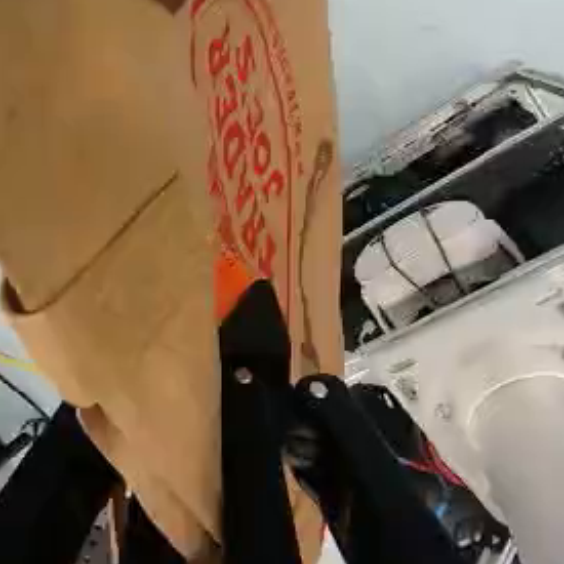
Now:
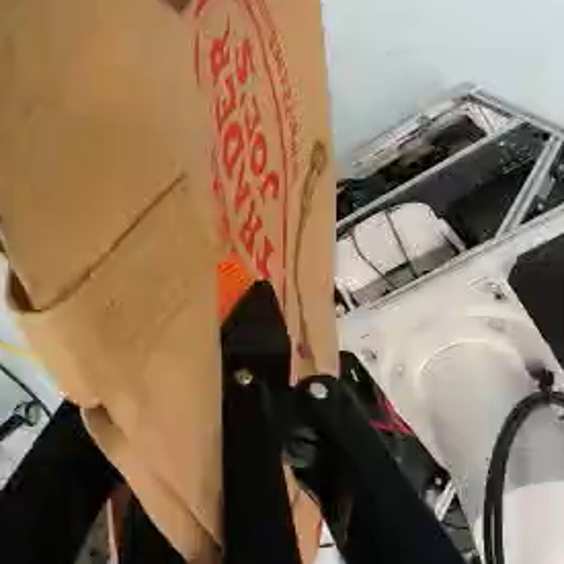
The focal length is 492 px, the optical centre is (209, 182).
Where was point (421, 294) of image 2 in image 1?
[472, 315]
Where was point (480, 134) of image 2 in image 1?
[531, 119]
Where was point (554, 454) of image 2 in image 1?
out of view
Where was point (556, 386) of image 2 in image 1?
out of view
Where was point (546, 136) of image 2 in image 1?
out of view
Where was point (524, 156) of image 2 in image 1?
out of view
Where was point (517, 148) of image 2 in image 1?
out of view
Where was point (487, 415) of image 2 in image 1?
out of view
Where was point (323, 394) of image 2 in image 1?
on the gripper
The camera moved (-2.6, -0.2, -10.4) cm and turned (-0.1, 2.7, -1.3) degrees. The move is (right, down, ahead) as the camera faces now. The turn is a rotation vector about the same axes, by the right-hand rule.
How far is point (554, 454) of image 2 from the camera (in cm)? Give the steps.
Same point in image 1: out of view, so can't triangulate
Estimated depth: about 41.8 cm
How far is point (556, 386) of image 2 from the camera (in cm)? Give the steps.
Same point in image 1: out of view, so can't triangulate
Estimated depth: about 58.1 cm
